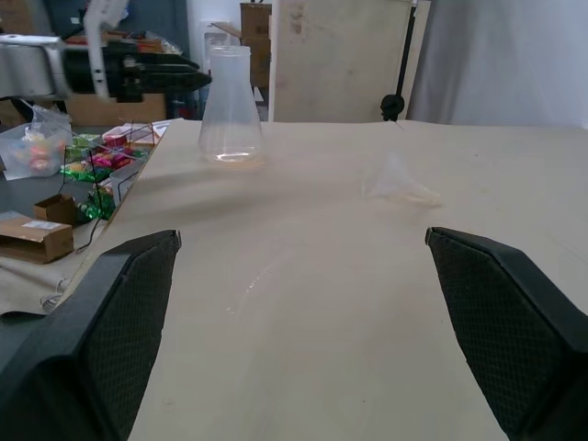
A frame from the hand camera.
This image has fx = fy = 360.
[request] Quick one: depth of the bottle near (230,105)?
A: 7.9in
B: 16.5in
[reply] B: 16.5in
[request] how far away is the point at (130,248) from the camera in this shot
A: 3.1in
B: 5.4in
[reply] A: 3.1in
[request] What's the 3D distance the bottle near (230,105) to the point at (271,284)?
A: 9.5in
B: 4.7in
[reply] A: 9.5in
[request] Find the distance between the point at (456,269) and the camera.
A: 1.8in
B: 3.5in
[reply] B: 3.5in
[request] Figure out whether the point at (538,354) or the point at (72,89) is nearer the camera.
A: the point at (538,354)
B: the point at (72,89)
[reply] A: the point at (538,354)
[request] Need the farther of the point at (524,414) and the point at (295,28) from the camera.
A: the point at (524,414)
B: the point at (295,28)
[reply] B: the point at (295,28)
